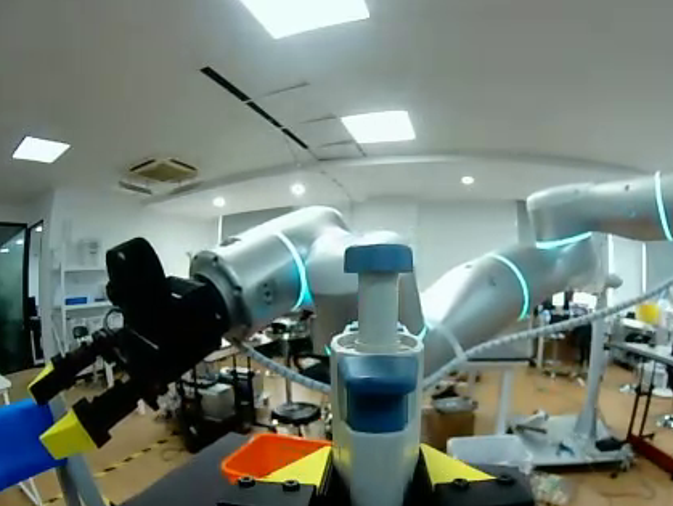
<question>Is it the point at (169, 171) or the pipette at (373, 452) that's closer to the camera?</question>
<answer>The pipette at (373, 452).</answer>
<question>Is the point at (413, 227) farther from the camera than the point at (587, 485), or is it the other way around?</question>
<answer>The point at (413, 227).</answer>
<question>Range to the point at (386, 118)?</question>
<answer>2.87m.</answer>
